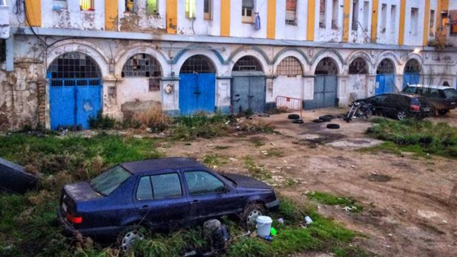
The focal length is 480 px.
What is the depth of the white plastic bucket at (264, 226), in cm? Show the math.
Edge pixels: (264, 215), (264, 237)
Physical span ≈ 38.1 cm
Apparent span = 237 − 215 = 22 px
Depth = focal length × physical span / apparent span = 480 × 38.1 / 22 = 831.3 cm
